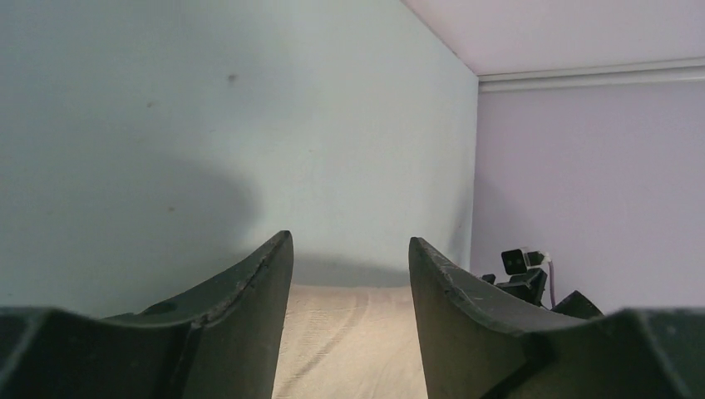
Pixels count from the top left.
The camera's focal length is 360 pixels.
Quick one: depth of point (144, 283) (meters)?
About 0.107 m.

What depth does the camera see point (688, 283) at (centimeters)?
About 60.0 cm.

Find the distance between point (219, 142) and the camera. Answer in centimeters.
About 12.8 cm.

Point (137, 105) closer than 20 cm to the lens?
Yes.

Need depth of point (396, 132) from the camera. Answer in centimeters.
About 28.6 cm.

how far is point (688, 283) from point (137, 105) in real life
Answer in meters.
About 0.819 m.

